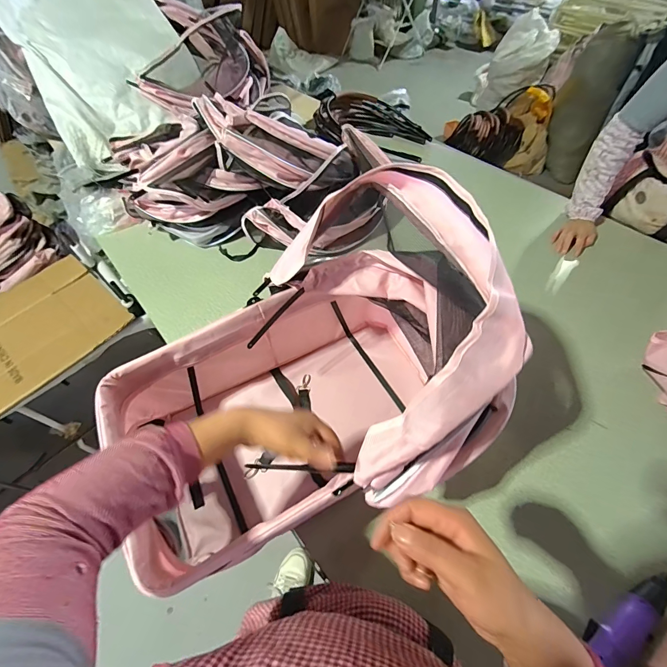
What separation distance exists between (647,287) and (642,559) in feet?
2.419

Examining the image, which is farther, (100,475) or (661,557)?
(661,557)

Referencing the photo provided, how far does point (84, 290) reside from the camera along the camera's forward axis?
1.329 meters

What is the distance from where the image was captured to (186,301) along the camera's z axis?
1.013 m

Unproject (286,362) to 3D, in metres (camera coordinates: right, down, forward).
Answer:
(-0.105, 0.064, 0.776)

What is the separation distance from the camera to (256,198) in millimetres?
1030

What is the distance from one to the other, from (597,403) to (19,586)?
2.939ft

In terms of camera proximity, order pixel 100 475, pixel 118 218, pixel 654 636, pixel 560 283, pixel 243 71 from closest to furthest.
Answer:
pixel 100 475 → pixel 654 636 → pixel 560 283 → pixel 118 218 → pixel 243 71

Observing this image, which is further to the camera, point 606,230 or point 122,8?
point 122,8

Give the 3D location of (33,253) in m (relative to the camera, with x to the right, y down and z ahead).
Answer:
(-1.569, -0.417, 1.817)

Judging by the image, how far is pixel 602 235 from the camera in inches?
42.23

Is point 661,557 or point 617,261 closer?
point 661,557

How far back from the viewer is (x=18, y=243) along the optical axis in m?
1.759

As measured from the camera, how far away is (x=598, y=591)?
535 millimetres

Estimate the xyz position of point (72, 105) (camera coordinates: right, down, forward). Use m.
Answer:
(-0.846, -0.737, 1.124)

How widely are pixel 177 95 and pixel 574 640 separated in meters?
1.615

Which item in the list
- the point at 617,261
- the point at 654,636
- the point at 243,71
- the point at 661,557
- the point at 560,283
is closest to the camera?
the point at 654,636

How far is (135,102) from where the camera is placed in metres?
1.218

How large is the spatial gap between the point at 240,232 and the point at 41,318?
84.7cm

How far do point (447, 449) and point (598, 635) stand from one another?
0.386 meters

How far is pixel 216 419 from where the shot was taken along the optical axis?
39.8 centimetres

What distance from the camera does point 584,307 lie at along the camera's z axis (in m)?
0.855

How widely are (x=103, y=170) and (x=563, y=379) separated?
1488 millimetres
